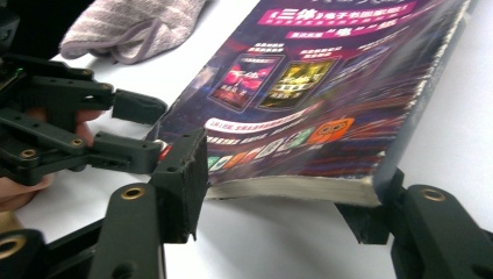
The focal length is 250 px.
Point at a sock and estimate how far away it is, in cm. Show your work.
Location: (130, 27)
Edges: (66, 31), (192, 31)
Size in pixels = 192 - 66 = 126 px
Real size ≈ 13.6 cm
Depth = focal length × real size / size in pixels = 250 × 13.6 / 126 = 27.0 cm
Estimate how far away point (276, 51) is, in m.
0.218
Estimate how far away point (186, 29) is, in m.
0.295
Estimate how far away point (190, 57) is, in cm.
27.0
